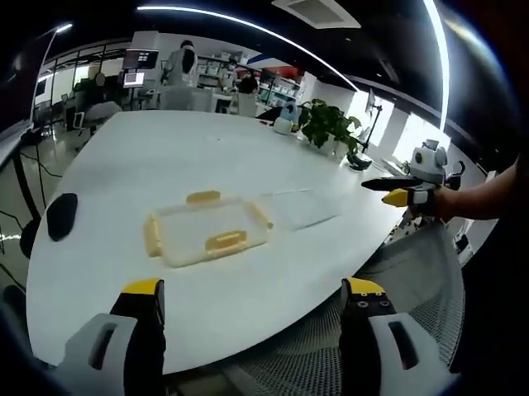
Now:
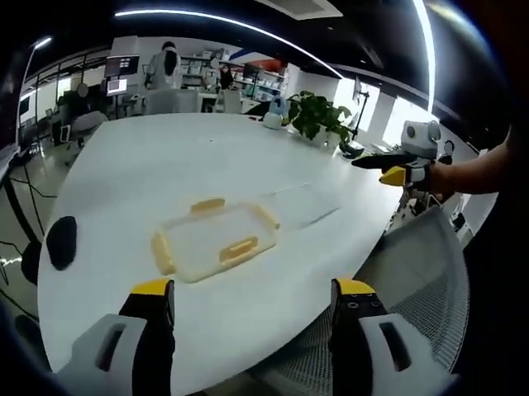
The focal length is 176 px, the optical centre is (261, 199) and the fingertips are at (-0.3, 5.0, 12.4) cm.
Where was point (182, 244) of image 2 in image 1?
[173, 230]
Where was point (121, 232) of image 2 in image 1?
[117, 213]
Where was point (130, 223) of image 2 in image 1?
[127, 206]
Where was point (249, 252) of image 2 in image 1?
[236, 245]
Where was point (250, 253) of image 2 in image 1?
[237, 247]
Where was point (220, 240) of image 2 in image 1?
[209, 231]
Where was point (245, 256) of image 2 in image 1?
[232, 248]
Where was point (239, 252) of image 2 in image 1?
[225, 243]
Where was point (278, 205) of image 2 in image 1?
[274, 205]
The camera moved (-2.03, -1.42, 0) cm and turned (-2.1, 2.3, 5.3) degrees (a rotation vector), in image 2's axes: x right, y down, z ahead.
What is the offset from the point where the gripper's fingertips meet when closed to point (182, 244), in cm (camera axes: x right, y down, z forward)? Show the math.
Same point in image 1: (173, 230)
Lens distortion: too large to triangulate
Depth ≈ 22.9 cm
Right of the camera ≈ -11.3 cm
Down from the camera ≈ 6.4 cm
Offset = (right, down, depth) − fingertips = (-11.3, 6.4, 22.9) − (-0.3, 5.0, 12.4) = (-11.0, 1.4, 10.5) cm
Is that point where the fingertips would close? no
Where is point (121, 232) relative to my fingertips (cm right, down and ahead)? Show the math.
Same point in image 1: (117, 213)
Lens distortion: too large to triangulate
Depth ≈ 20.7 cm
Right of the camera ≈ -22.0 cm
Down from the camera ≈ 5.1 cm
Offset = (right, down, depth) − fingertips = (-22.0, 5.1, 20.7) − (-0.3, 5.0, 12.4) = (-21.7, 0.1, 8.3) cm
Is that point where the fingertips would close? no
